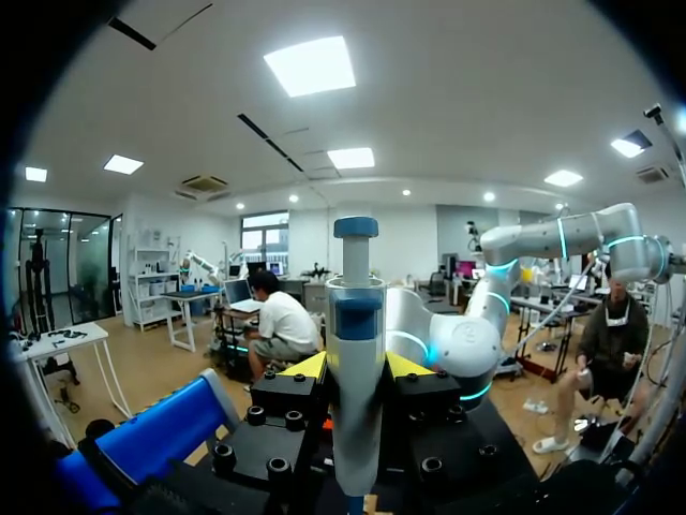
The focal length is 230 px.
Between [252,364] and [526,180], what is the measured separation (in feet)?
15.952

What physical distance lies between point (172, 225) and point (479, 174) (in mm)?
6032

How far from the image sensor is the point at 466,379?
0.810 ft

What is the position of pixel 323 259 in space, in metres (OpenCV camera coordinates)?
(-0.757, -0.224, 5.529)

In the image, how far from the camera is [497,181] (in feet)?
11.126

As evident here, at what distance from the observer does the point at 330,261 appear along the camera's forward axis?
5509 millimetres

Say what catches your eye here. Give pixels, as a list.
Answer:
- pipette (355, 322)

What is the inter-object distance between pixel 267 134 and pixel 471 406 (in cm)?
282.8

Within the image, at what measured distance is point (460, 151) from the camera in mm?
2575

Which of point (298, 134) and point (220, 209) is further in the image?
point (220, 209)

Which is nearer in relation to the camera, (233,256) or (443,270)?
(233,256)

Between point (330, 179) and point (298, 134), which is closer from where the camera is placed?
point (298, 134)

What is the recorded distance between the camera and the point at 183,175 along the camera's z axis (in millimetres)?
2663

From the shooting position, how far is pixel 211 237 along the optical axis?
15.995ft

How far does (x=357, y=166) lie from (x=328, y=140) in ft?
2.762

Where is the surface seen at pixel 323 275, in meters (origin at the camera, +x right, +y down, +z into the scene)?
(-0.638, 0.142, 4.665)

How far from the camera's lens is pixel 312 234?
18.247 feet

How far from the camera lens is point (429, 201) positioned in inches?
192.16
